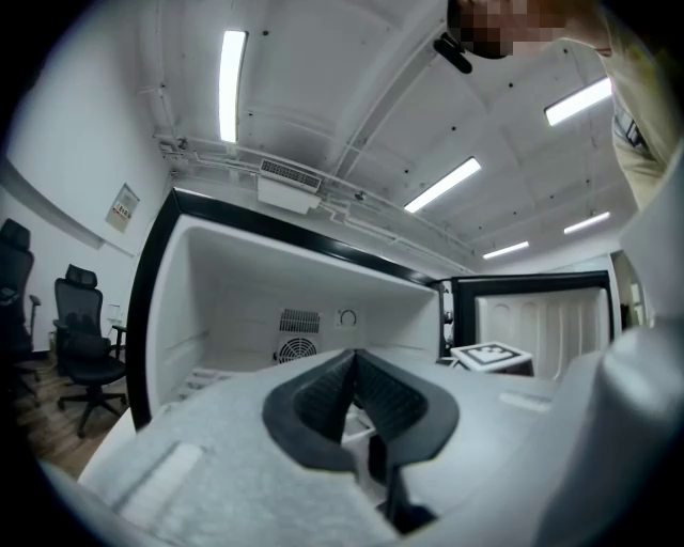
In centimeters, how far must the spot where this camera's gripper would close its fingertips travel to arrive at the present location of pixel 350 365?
1.7

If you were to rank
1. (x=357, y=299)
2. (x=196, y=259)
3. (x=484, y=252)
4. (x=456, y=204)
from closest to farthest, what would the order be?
(x=196, y=259), (x=357, y=299), (x=456, y=204), (x=484, y=252)

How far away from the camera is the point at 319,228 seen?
9.322 ft

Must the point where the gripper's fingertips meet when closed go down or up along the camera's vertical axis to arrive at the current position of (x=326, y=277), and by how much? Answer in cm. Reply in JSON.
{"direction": "up", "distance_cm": 4.7}

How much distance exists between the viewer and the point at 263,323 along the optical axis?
0.959ft

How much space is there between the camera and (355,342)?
0.399 metres

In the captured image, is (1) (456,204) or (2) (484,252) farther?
(2) (484,252)

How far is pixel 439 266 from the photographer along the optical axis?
4.233m

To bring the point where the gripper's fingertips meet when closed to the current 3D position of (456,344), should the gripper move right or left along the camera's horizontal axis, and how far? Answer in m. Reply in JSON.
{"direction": "right", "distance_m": 0.181}

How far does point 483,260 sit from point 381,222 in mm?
4402

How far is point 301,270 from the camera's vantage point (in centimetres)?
19.3

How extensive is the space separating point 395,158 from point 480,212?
2322 millimetres

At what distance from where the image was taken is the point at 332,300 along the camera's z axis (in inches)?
15.25

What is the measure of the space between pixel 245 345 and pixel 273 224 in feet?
0.830

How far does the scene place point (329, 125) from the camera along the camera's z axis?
1631mm

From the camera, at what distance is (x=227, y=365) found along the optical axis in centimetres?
23.2

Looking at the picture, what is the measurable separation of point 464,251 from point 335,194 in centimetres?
417.7

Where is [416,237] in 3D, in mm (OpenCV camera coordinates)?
(1604, -789, 3458)

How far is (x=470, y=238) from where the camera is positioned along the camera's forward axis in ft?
12.595

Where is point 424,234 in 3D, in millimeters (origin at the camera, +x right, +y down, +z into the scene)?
(1906, -914, 3612)

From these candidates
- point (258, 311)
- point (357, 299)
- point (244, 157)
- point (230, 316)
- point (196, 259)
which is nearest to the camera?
point (196, 259)

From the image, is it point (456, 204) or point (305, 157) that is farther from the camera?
point (456, 204)

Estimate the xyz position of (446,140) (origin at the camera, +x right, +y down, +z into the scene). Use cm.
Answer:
(141.7, -186.6, 167.6)

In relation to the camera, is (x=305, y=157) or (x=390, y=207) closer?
(x=305, y=157)

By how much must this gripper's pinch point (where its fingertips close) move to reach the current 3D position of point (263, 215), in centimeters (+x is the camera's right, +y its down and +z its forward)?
(-8.5, -10.7, 2.7)

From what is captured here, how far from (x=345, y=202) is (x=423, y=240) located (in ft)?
6.950

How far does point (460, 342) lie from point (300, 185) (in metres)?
2.451
